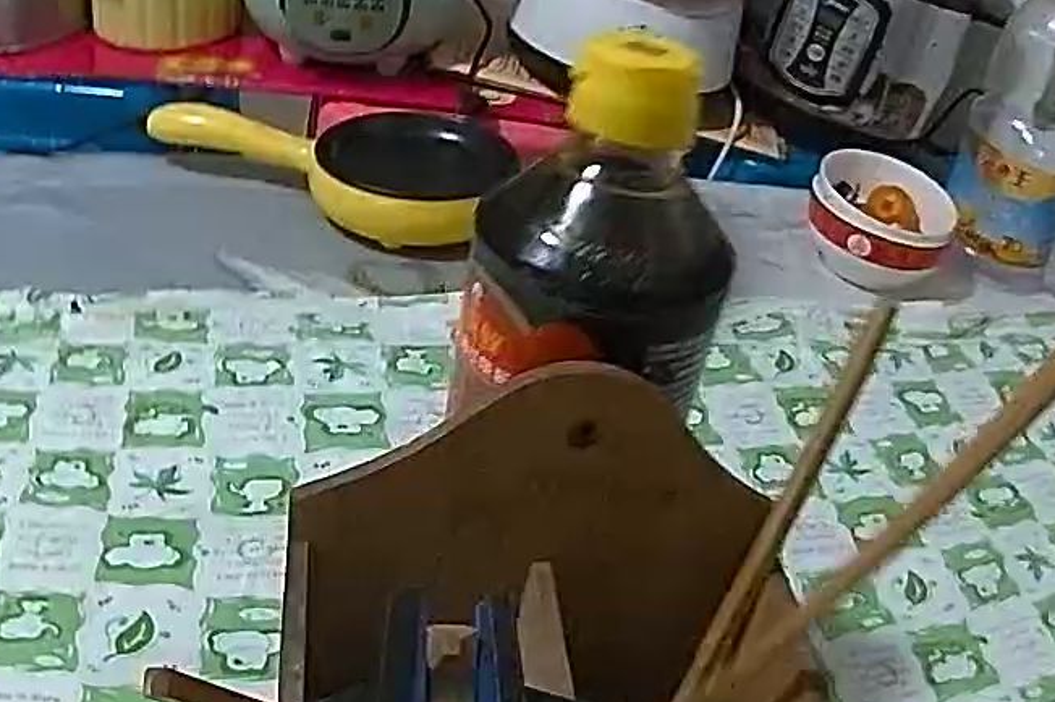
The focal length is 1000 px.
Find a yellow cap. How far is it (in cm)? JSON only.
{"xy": [630, 78], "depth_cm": 24.2}
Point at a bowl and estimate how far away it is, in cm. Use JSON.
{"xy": [855, 246], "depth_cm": 69.6}
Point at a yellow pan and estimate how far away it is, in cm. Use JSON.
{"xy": [397, 180], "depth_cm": 68.0}
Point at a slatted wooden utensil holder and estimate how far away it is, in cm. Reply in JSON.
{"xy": [576, 481], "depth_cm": 26.4}
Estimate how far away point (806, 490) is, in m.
0.268
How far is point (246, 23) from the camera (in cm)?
96.3
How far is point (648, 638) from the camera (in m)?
0.301
